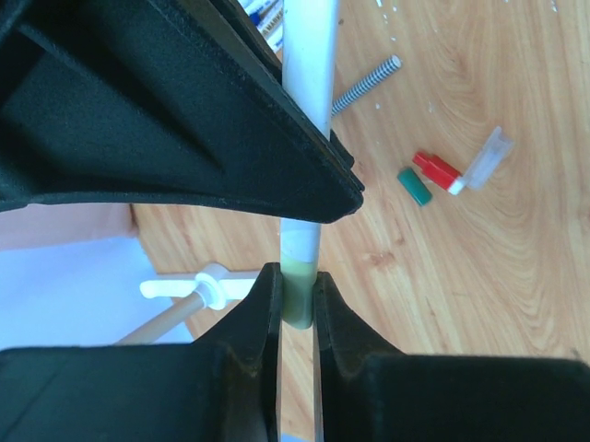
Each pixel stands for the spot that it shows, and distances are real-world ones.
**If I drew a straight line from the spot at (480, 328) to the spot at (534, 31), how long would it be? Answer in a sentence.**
A string stretched from the spot at (480, 328) to the spot at (534, 31) would measure 23.1 cm.

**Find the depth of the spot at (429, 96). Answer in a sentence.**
The camera's distance to the spot at (429, 96) comes out to 27.2 cm.

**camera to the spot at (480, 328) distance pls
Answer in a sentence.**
Seen from the camera, the spot at (480, 328) lies at a depth of 33.6 cm.

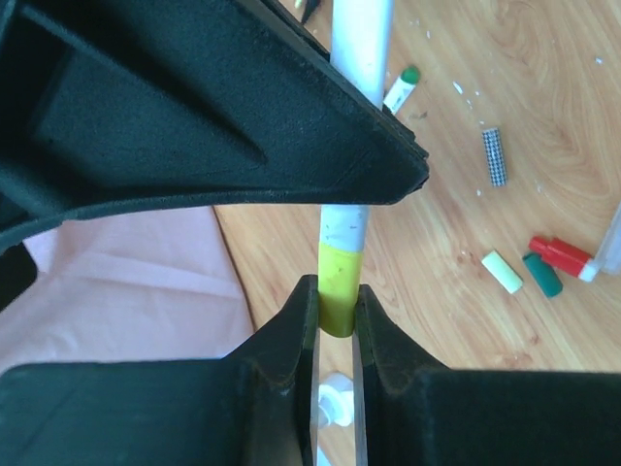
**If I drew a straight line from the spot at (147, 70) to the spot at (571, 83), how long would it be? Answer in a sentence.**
A string stretched from the spot at (147, 70) to the spot at (571, 83) would measure 21.9 cm.

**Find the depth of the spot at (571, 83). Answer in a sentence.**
The camera's distance to the spot at (571, 83) comes out to 21.2 cm.

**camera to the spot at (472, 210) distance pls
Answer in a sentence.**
Seen from the camera, the spot at (472, 210) lies at a depth of 28.7 cm.

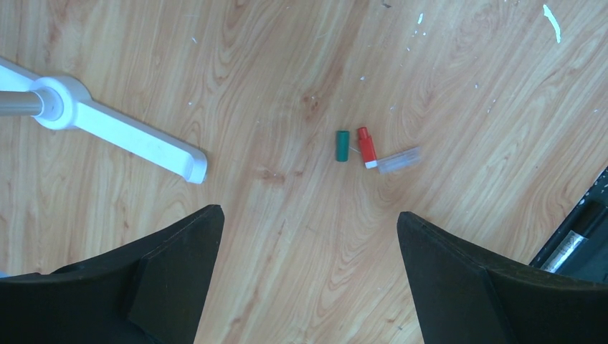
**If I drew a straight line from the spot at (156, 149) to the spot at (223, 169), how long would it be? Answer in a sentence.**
A string stretched from the spot at (156, 149) to the spot at (223, 169) would measure 7.3 cm.

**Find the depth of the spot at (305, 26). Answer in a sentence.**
The camera's distance to the spot at (305, 26) comes out to 29.1 cm.

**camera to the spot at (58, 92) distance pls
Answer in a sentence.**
Seen from the camera, the spot at (58, 92) lies at a depth of 32.6 cm.

